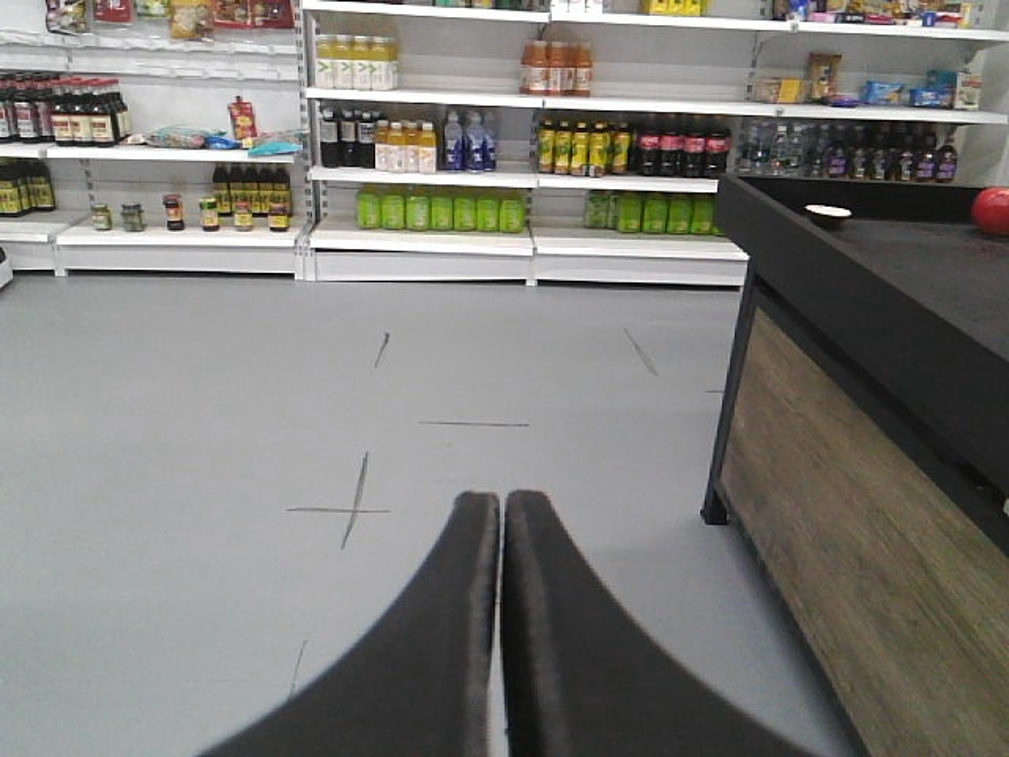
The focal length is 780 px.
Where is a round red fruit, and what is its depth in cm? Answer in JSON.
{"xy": [992, 210], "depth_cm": 141.8}
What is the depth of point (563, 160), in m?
3.15
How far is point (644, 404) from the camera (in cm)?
232.5
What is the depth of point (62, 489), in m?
1.77
